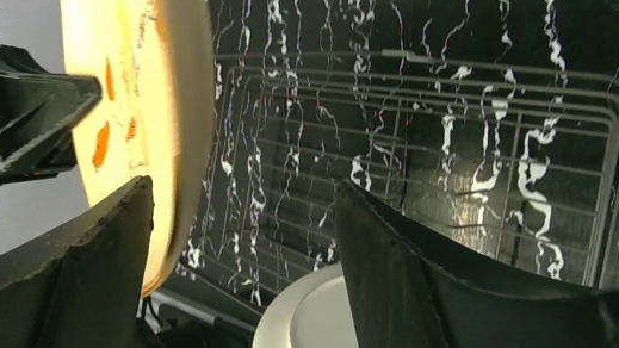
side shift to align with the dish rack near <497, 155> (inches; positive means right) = 9.1
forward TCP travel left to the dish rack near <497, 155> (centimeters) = 16.6
